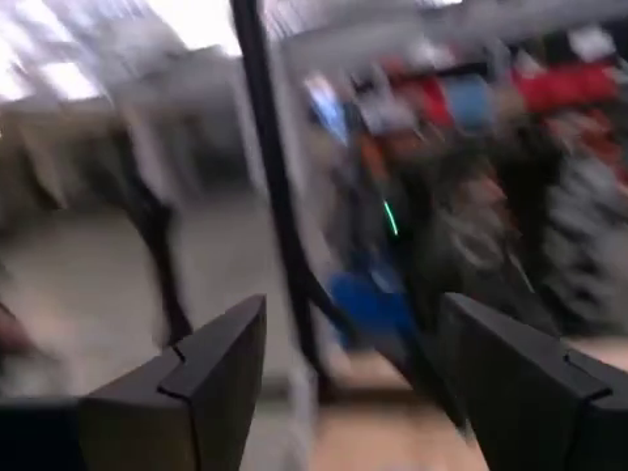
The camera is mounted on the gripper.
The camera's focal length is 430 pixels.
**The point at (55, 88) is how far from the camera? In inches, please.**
About 136.6 inches from the camera.

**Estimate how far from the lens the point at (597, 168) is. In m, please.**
Approximately 2.023 metres.

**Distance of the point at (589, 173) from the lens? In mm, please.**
Estimated at 2024 millimetres.

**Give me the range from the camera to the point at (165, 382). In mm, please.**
It's about 61 millimetres away.

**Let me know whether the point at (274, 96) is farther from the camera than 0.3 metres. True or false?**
True.

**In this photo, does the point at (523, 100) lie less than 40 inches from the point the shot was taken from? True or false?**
False.

